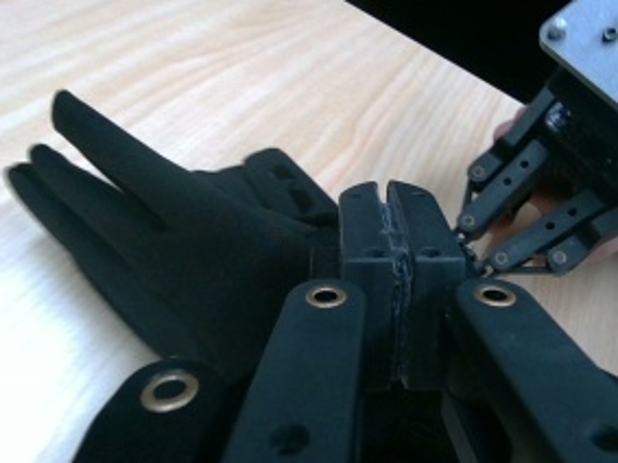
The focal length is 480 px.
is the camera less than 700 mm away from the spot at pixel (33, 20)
Yep.

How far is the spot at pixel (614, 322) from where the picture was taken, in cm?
Roughly 25.0 cm.

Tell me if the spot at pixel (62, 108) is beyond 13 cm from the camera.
Yep.

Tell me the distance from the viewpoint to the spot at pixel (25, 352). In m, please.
Roughly 0.178 m.

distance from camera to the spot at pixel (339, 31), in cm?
Roughly 35.5 cm.

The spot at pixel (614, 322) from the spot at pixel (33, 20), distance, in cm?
Roughly 37.0 cm.

